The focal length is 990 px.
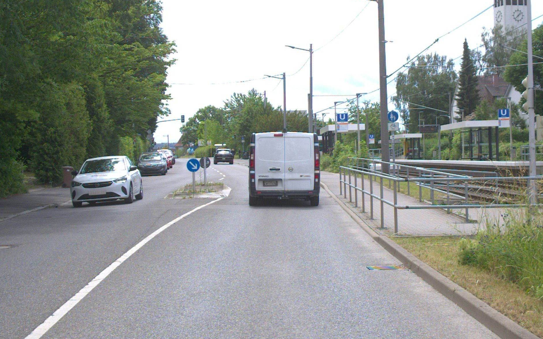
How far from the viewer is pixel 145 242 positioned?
15841mm

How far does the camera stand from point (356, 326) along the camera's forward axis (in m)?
8.62

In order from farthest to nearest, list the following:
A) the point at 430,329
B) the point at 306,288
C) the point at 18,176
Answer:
the point at 18,176 → the point at 306,288 → the point at 430,329

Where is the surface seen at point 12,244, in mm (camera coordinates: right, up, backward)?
(-4270, -1235, -16330)

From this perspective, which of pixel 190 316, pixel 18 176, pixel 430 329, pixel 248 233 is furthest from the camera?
pixel 18 176

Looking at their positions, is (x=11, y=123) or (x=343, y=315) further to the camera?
(x=11, y=123)

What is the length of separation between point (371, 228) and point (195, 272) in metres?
7.19

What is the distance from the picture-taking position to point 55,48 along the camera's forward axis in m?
32.3

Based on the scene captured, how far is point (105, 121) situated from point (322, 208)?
36.5 m

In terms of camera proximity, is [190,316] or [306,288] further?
[306,288]

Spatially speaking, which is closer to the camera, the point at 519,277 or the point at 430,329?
the point at 430,329

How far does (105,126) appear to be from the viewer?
195 feet

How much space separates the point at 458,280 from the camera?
1059 cm

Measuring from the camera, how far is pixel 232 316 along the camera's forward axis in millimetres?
8798

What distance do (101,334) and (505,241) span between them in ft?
14.2

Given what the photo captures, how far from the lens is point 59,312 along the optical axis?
9174 millimetres

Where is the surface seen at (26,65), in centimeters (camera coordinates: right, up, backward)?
(-731, 307, -2953)

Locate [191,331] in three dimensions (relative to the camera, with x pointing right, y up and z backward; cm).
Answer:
(-67, -135, -828)

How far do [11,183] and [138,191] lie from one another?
6.30 metres

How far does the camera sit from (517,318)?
27.1 ft

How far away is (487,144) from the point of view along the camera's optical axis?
7460 cm

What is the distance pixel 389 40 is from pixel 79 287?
38591 millimetres

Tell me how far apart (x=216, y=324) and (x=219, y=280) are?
307 centimetres
